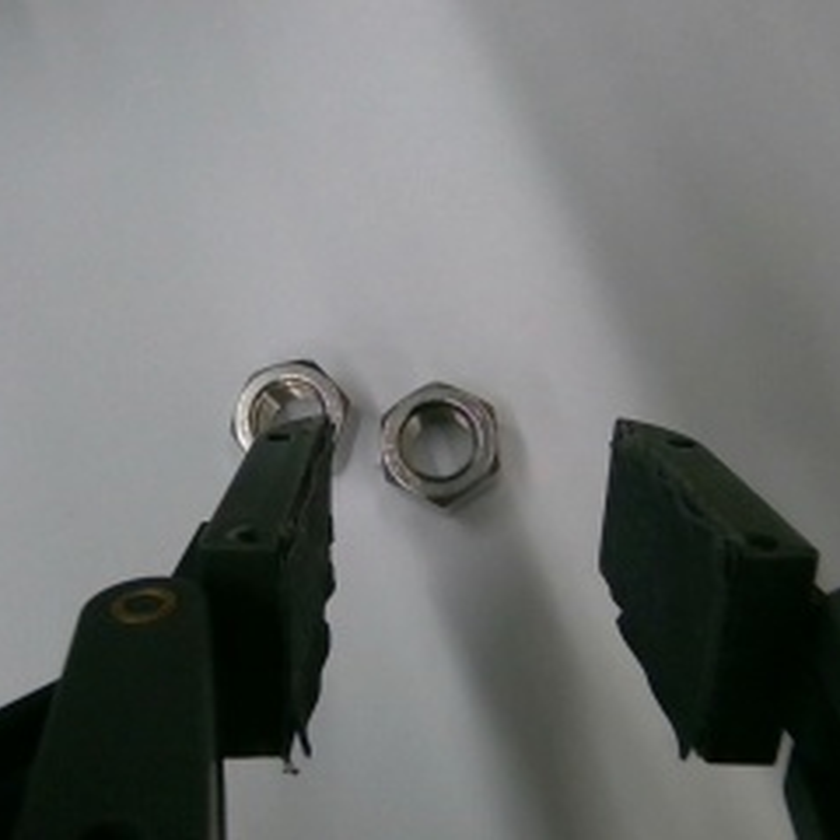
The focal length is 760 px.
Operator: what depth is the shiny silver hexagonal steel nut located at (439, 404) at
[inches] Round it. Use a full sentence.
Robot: The range from the camera to the shiny silver hexagonal steel nut located at (439, 404) is 6 in.
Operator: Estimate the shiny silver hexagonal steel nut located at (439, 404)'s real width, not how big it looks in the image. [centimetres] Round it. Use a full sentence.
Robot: The real-world width of the shiny silver hexagonal steel nut located at (439, 404) is close to 2 cm.
